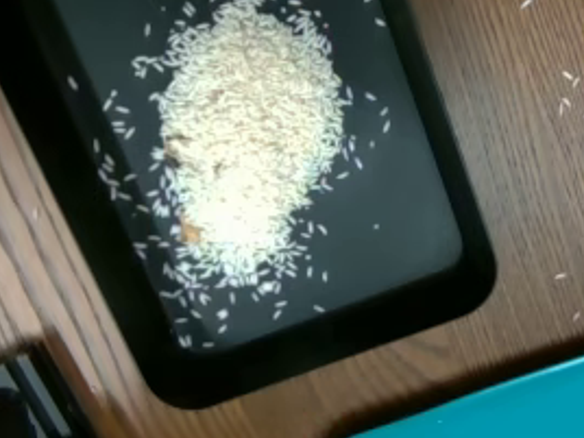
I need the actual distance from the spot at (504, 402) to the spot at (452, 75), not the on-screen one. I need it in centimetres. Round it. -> 19cm
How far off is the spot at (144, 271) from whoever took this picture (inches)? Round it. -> 16in
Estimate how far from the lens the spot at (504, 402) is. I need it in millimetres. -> 408mm
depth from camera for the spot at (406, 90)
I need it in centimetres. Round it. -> 36cm
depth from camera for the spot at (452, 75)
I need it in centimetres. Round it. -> 36cm
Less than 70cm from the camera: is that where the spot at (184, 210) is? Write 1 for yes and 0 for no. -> 1
